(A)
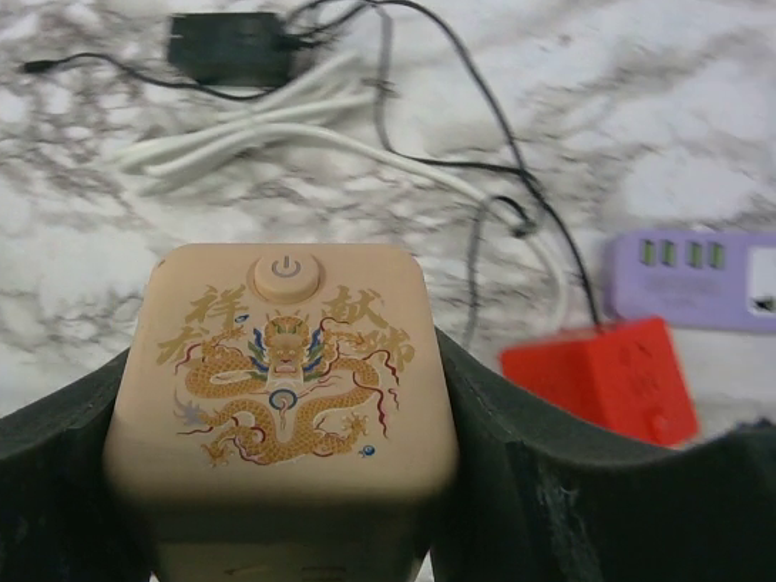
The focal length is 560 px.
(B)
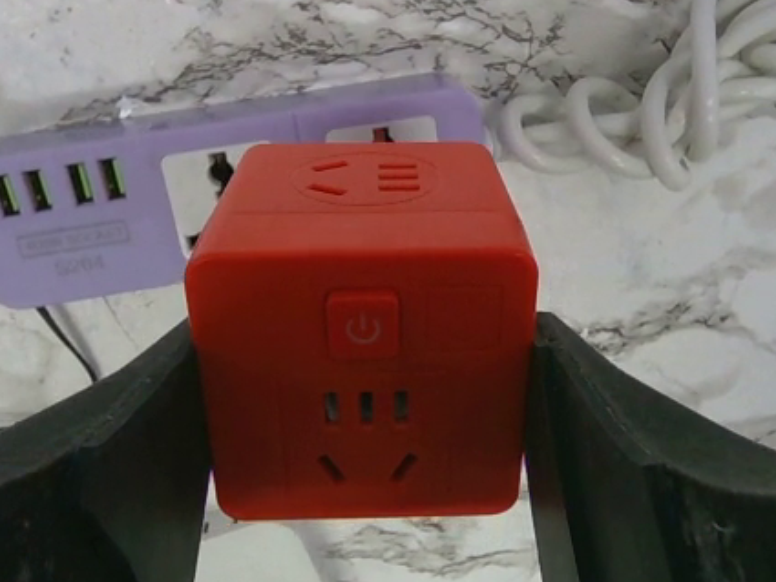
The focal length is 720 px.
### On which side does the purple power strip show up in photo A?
right

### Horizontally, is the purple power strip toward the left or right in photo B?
left

